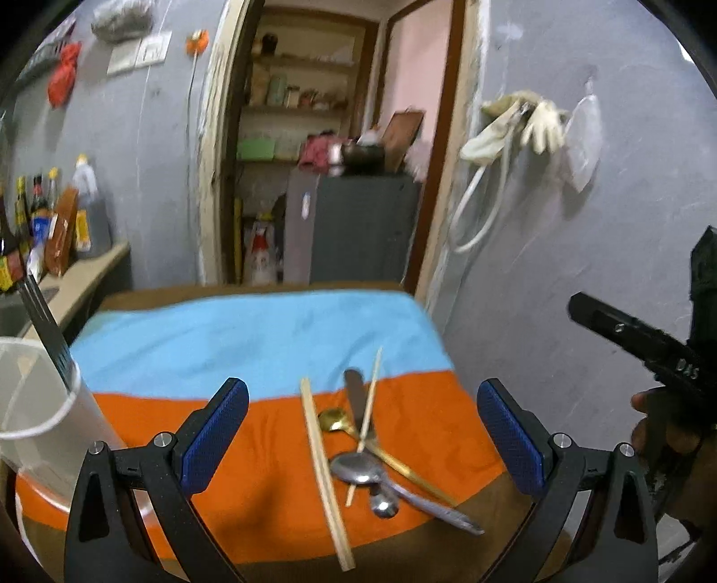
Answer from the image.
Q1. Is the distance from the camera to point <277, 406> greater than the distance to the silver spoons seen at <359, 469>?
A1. yep

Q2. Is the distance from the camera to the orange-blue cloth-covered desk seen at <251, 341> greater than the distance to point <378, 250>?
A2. nope

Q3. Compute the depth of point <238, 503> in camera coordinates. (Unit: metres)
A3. approximately 0.147 metres

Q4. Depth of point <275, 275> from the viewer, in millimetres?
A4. approximately 1704 millimetres

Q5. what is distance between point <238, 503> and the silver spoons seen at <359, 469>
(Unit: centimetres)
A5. approximately 9.8 centimetres

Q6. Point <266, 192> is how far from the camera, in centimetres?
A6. approximately 172.2 centimetres

